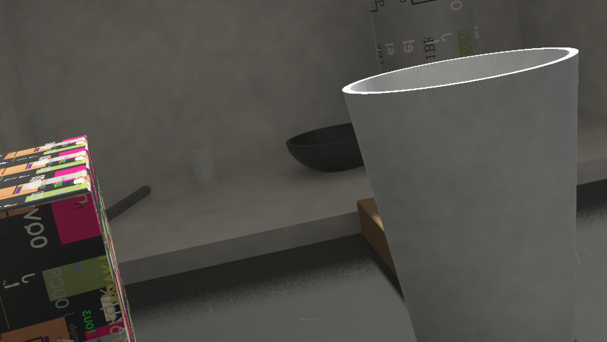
Give me the depth of the surface at (477, 142). Answer in inches.
10

Distance of the cup located at (477, 191) from the lens, in inches?
10

In terms of distance to the camera, which is greater: the surface at (386, 142) or the bowl located at (327, 153)?
bowl located at (327, 153)

